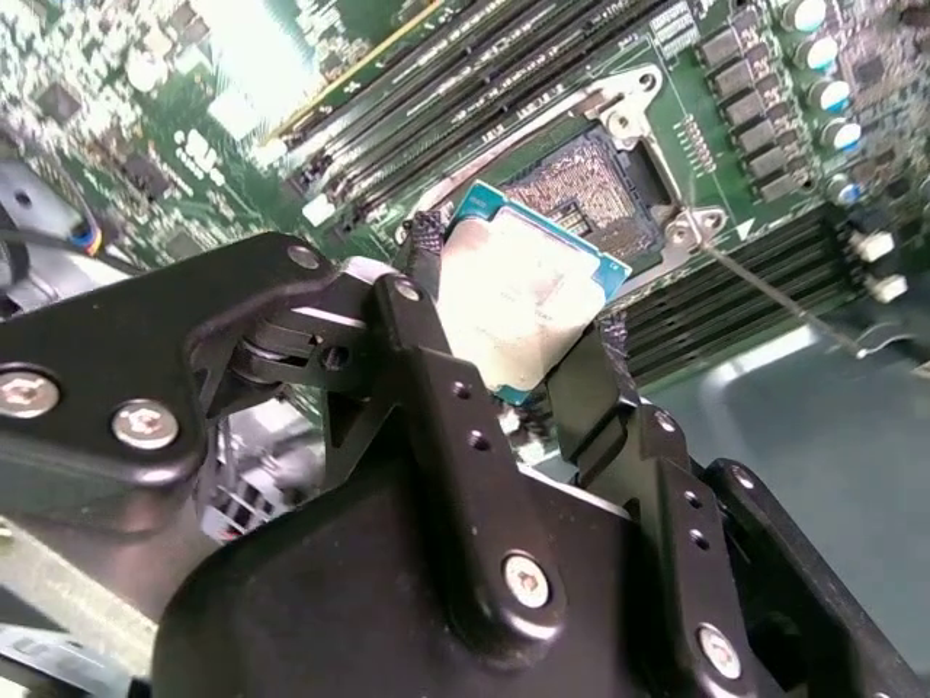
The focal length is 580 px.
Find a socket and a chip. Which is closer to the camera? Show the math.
Socket: pixel (602, 181), depth: about 19.4 cm
Chip: pixel (542, 313), depth: about 14.5 cm
Compare the depths: 14.5 < 19.4
Answer: chip
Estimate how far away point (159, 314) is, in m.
0.075
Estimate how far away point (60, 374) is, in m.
0.061
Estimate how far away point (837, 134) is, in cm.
17.9
